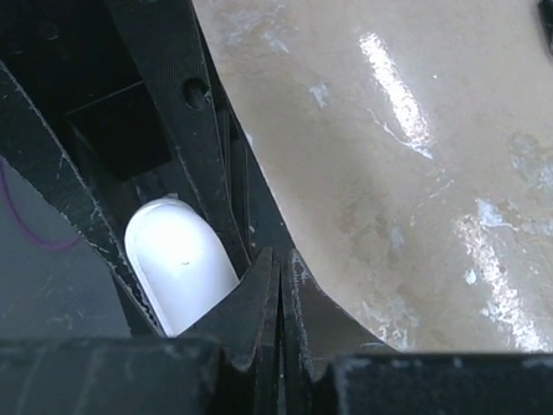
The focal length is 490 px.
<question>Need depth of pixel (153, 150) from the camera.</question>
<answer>About 7.5 inches</answer>
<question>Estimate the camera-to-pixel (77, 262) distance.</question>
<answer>About 16.4 inches</answer>
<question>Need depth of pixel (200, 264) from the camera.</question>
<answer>About 5.6 inches</answer>
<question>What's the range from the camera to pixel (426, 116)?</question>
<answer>About 14.7 inches</answer>
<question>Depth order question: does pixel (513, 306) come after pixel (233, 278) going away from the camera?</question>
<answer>Yes</answer>
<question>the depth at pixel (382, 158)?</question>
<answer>About 14.9 inches</answer>
